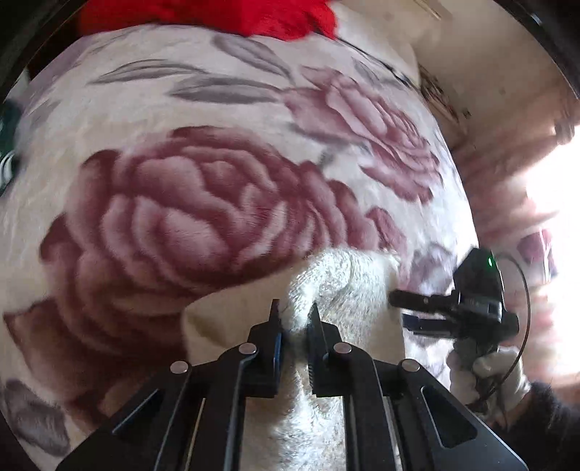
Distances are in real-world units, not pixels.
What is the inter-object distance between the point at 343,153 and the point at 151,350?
371 mm

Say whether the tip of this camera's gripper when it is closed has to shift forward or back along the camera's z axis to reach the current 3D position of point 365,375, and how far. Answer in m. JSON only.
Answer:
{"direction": "back", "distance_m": 0.071}

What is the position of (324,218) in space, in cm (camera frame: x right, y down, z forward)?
(4.1, -3.4, 27.1)

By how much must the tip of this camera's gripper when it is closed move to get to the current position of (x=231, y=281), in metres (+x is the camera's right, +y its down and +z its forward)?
(-0.057, -0.001, 0.073)

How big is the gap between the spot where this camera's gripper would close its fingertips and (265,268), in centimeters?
9.5

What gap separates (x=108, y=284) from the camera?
0.494 ft

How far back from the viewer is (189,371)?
6.1 centimetres

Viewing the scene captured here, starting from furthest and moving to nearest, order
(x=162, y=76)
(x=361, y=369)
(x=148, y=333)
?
(x=162, y=76) > (x=148, y=333) > (x=361, y=369)

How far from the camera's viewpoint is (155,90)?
8.61 inches

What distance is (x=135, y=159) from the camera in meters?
0.188

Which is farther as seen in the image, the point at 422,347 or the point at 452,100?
the point at 452,100

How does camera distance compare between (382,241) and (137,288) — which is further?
(382,241)

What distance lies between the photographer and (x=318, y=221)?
0.265m

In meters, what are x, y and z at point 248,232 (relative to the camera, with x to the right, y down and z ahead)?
(-0.045, -0.014, 0.223)

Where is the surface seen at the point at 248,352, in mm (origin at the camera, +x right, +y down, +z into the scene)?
(-16, 40, 75)

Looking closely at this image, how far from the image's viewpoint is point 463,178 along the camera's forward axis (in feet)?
3.928

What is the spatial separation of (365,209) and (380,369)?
0.273 m

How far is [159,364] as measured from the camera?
6.09 inches

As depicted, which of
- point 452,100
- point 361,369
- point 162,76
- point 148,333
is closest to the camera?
point 361,369

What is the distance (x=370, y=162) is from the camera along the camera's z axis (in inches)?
14.22

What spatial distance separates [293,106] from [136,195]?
0.286 m

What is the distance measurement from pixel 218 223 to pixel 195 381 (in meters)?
0.171

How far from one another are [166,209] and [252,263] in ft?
0.337

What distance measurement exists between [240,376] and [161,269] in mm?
154

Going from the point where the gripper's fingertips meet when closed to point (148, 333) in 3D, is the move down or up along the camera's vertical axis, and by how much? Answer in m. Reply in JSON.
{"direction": "down", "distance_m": 0.045}

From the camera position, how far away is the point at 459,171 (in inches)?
48.32
